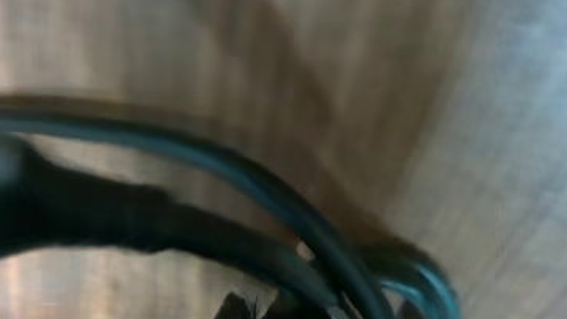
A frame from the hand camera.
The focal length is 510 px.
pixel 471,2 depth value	64 millimeters.
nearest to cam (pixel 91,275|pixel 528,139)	Pixel 528,139.
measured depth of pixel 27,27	82 millimeters.
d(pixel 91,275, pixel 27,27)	61 millimeters.
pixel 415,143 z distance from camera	79 millimeters.
